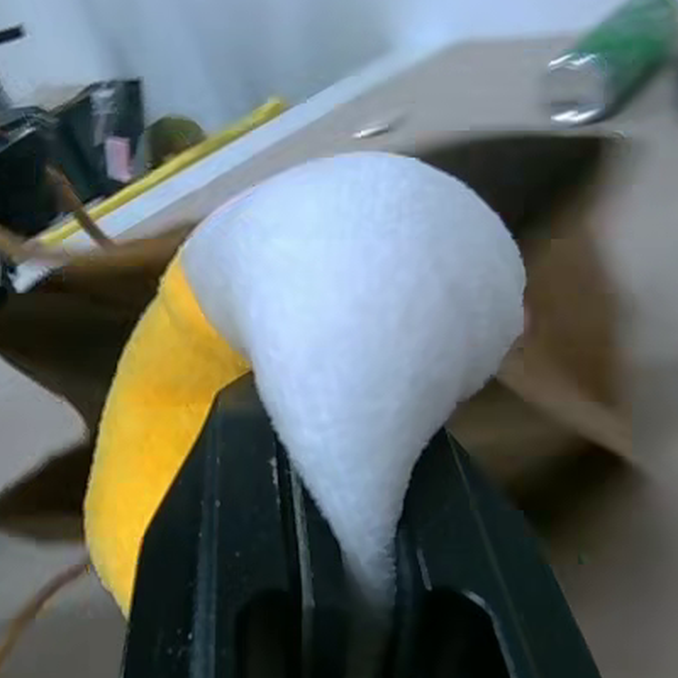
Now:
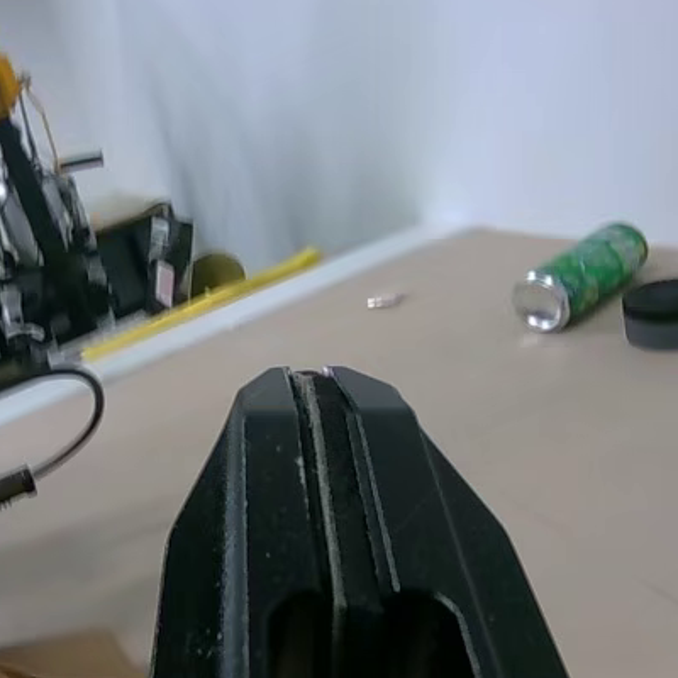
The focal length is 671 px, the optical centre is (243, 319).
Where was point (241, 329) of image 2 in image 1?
[215, 186]
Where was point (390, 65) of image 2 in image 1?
out of view
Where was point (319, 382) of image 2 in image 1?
on the gripper
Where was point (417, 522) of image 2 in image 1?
on the gripper
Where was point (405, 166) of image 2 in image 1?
out of view
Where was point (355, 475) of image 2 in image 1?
on the gripper
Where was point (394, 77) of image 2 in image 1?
out of view
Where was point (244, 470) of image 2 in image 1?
on the gripper
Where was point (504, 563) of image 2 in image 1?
on the gripper
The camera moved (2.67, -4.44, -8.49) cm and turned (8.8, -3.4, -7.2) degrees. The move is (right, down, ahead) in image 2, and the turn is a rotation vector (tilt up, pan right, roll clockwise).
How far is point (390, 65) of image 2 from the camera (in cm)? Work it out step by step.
Match in image 1: out of view, so can't triangulate
Depth by eye ~ 93.4 cm
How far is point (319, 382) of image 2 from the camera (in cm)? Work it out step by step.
Match in image 1: it moves with the camera, so can't triangulate
Depth by eye ~ 8.2 cm
